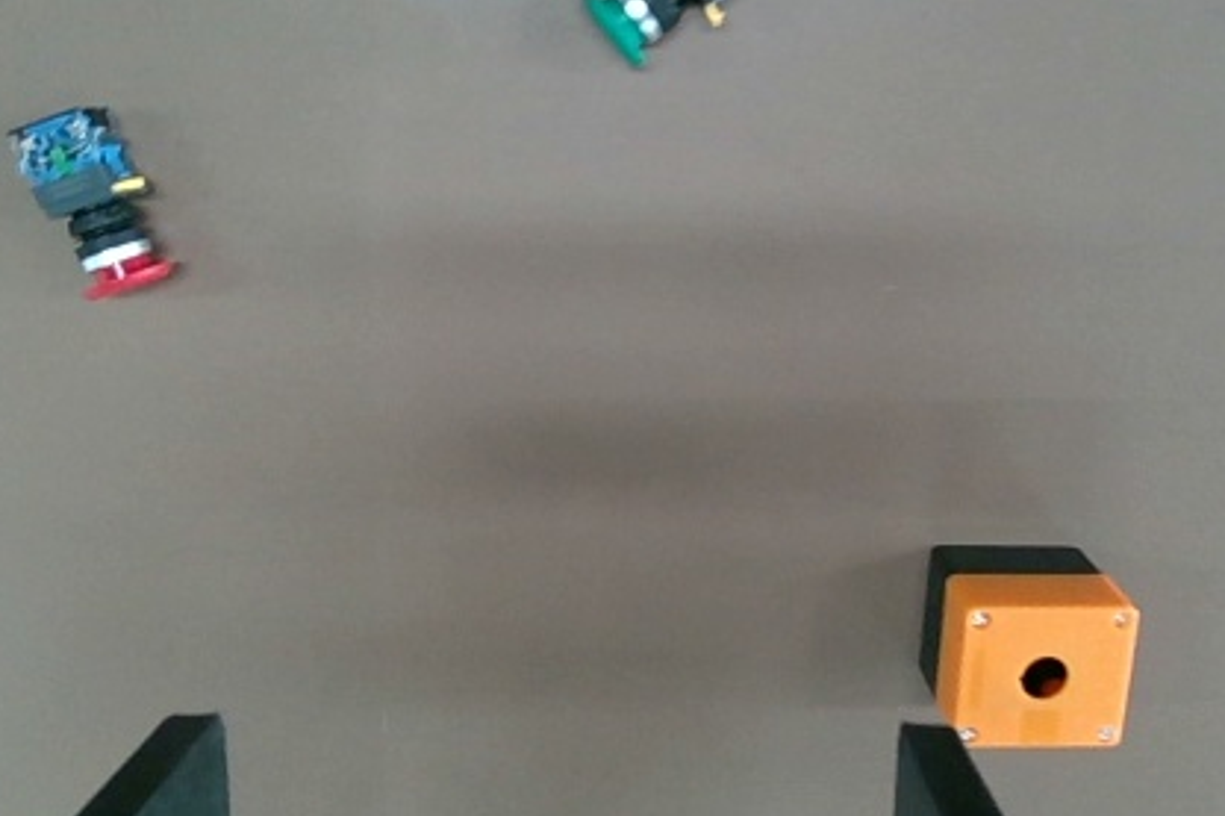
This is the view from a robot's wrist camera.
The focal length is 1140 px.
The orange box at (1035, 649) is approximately ninety millimetres in width.
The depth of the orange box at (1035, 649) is five hundred five millimetres.
